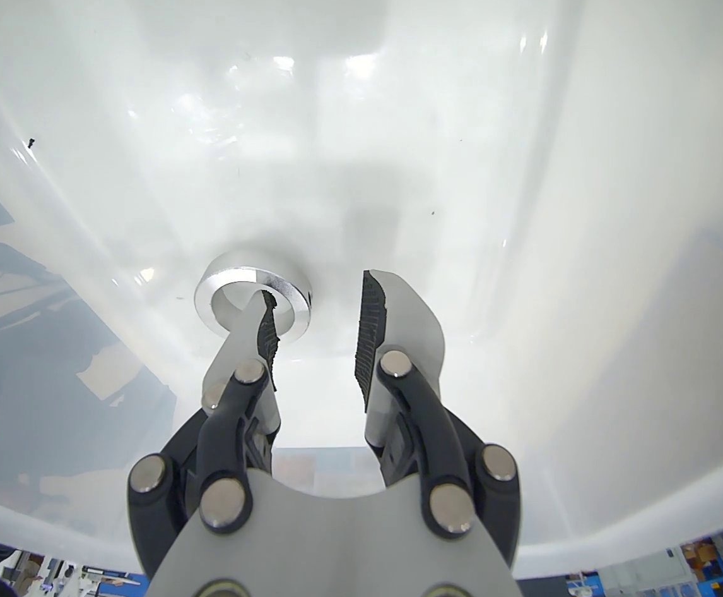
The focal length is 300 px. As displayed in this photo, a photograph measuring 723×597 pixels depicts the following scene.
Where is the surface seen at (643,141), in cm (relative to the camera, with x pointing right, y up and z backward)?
(9.5, 5.3, -9.9)

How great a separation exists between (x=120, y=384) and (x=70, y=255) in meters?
0.08

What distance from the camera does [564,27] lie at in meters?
0.08

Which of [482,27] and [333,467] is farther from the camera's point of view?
[333,467]

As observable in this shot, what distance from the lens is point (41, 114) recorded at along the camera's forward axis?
8.5 cm

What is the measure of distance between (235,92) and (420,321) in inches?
3.61

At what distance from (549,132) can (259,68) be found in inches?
3.67

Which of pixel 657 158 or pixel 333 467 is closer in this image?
pixel 657 158

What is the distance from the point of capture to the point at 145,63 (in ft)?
0.26

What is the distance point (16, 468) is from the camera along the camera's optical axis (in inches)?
3.52

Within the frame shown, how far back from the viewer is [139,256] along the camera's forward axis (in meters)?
0.12

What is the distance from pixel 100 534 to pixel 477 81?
215 millimetres

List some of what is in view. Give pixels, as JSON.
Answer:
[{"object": "silver metal ring", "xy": [231, 297]}]

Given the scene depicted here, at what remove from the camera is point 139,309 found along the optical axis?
147 millimetres

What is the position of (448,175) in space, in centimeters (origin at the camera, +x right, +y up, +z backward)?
(3.0, 4.4, -10.8)

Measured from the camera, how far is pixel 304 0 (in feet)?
0.24

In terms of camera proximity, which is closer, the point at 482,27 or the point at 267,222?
the point at 482,27

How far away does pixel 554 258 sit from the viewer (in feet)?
0.44
